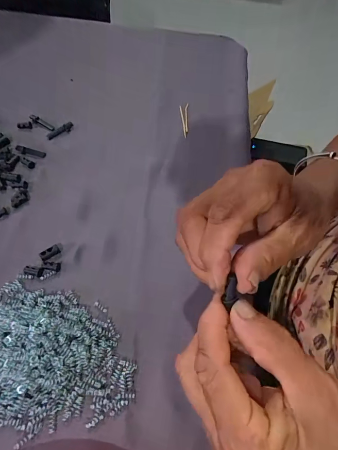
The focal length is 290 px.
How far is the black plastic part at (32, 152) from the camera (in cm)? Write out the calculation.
Endpoints: (15, 148), (45, 156)
Actual size ~ 3.7 cm
Size in pixels = sqrt((45 - 15)**2 + (156 - 148)**2) = 31 px
Depth = focal length * actual size / size in pixels = 290 * 3.7 / 31 = 34.6 cm
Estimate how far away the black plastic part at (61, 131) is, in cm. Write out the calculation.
Endpoints: (46, 136), (73, 125)
Actual size ~ 3.6 cm
Size in pixels = sqrt((73 - 46)**2 + (136 - 125)**2) = 29 px
Depth = focal length * actual size / size in pixels = 290 * 3.6 / 29 = 36.0 cm
